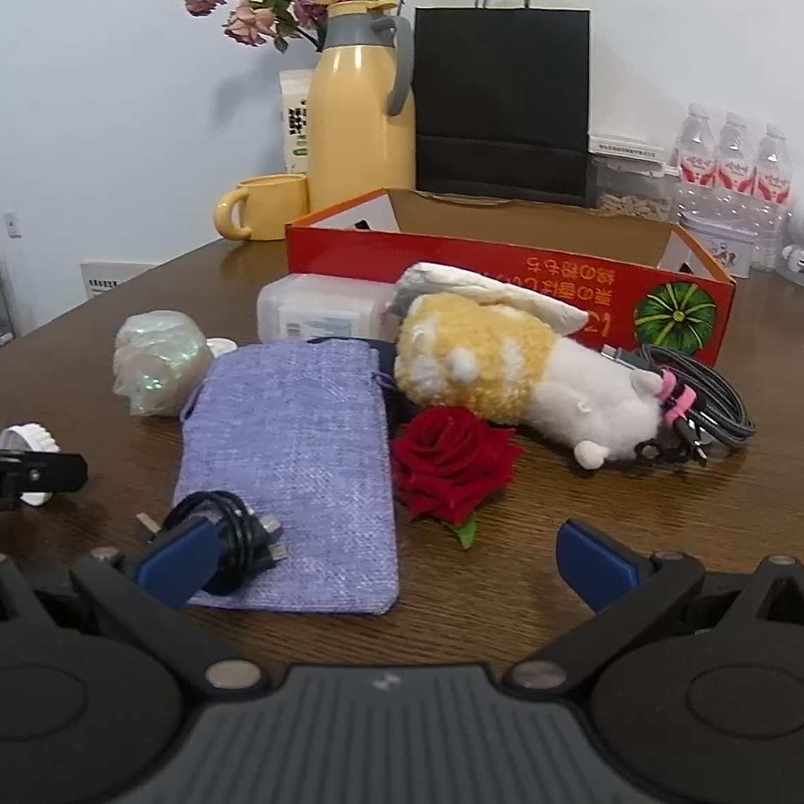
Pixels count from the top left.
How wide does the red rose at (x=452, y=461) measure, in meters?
0.048 m.

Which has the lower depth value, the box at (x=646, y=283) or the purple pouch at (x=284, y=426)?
The purple pouch.

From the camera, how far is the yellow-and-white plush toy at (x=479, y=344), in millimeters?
215 mm.

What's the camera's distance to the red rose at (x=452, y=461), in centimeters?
20.9 cm.

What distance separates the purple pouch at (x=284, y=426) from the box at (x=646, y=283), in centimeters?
24.7 cm.

